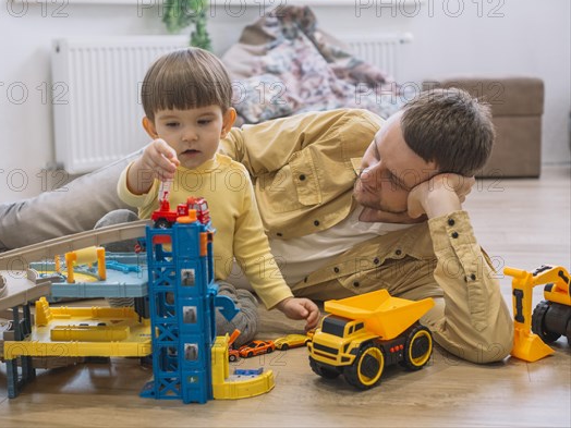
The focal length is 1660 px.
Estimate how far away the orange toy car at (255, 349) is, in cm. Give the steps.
Edge pixels: (238, 352), (274, 344)
Actual span ≈ 6.7 cm
Span in pixels = √((274 - 238)² + (352 - 344)²) = 37 px
Depth = focal length · actual span / span in pixels = 1660 · 6.7 / 37 = 300.6 cm
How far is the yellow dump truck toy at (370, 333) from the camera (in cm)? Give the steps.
Edge pixels: (307, 342), (433, 342)
Actual span ≈ 21.7 cm
Span in pixels = 433 - 307 = 126 px
Depth = focal length · actual span / span in pixels = 1660 · 21.7 / 126 = 285.9 cm
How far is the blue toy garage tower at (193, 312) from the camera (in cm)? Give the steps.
Edge pixels: (193, 221), (187, 403)
Actual span ≈ 30.3 cm
Span in pixels = √((193 - 187)² + (403 - 221)²) = 182 px
Depth = focal length · actual span / span in pixels = 1660 · 30.3 / 182 = 276.4 cm
